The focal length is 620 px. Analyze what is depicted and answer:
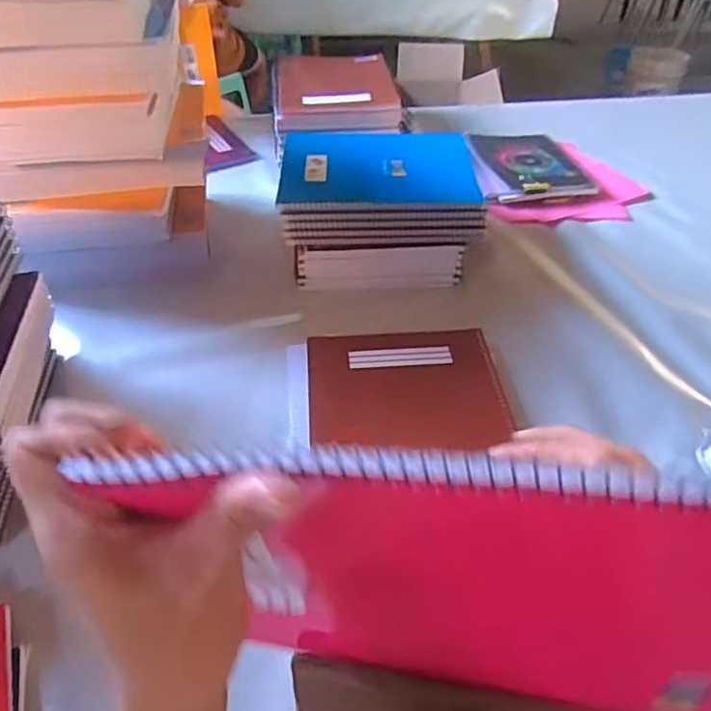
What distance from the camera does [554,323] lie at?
726 millimetres

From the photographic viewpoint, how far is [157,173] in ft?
2.471

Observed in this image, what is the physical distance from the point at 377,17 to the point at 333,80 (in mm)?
1464

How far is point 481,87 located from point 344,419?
1.863 metres

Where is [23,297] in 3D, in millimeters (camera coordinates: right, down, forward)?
(-307, -55, 570)

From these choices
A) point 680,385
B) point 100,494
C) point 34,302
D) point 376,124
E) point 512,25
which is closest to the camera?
point 100,494

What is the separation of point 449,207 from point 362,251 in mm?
120

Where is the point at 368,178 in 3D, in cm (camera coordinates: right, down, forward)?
(1.6, -22.3, 77.0)

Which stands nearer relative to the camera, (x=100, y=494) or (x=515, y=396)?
(x=100, y=494)

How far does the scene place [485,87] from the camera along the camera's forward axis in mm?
2104

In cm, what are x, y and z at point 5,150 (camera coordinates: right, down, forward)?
(-39.4, -23.1, 68.7)

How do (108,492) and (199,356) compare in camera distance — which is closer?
(108,492)

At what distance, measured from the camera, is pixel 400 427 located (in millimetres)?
605

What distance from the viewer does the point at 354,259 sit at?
77.0cm

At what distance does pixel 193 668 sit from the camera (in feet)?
0.696

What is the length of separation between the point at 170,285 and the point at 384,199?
29.1cm

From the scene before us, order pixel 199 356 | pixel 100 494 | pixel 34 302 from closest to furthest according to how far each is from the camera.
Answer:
pixel 100 494
pixel 34 302
pixel 199 356

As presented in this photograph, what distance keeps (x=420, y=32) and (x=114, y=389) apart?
218.6 centimetres

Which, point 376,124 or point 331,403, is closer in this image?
point 331,403

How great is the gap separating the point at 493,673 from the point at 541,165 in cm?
82.0

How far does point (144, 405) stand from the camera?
654 mm

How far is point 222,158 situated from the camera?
3.471ft

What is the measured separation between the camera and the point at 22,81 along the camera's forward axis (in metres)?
0.637
